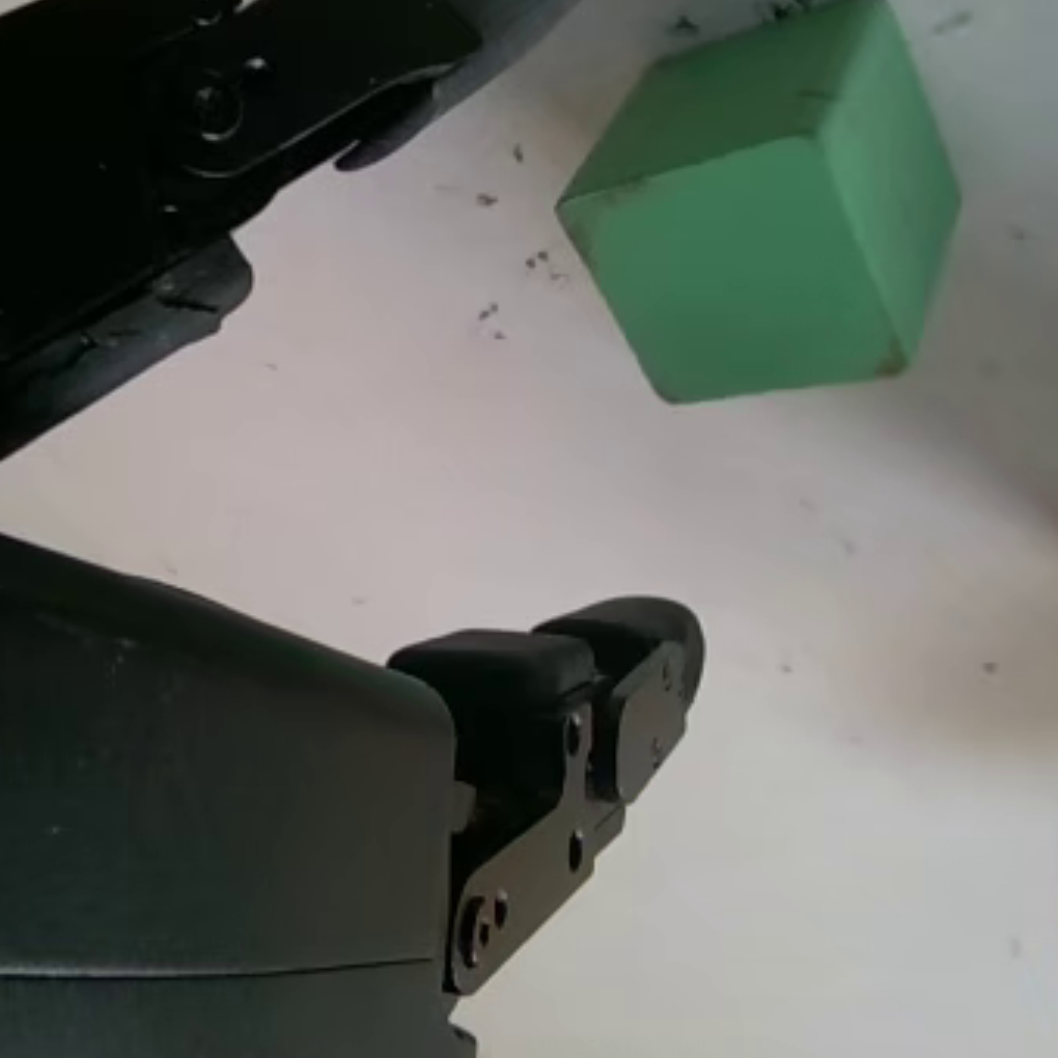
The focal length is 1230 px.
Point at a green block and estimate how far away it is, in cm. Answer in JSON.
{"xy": [757, 216], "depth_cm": 19.4}
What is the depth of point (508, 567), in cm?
36.4
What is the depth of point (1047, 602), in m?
0.273
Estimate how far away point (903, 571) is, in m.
0.288
